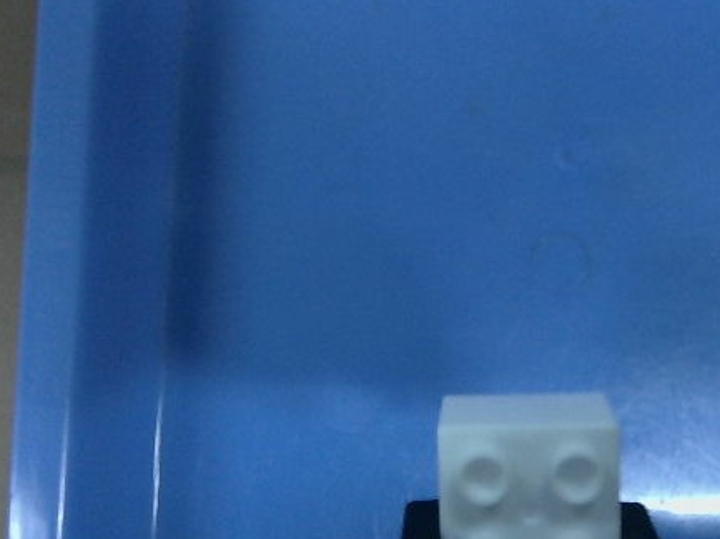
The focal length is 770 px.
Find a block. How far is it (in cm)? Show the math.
Position in the image: (529, 461)
Opposite edges: (441, 495), (617, 495)
Apparent size = 617 − 441 = 176 px
Physical size ≈ 3.2 cm
Depth = focal length × physical size ÷ apparent size = 770 × 3.2 ÷ 176 = 14.0 cm
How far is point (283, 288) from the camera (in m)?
0.22
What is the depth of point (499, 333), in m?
0.22
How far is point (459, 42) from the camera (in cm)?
21.6
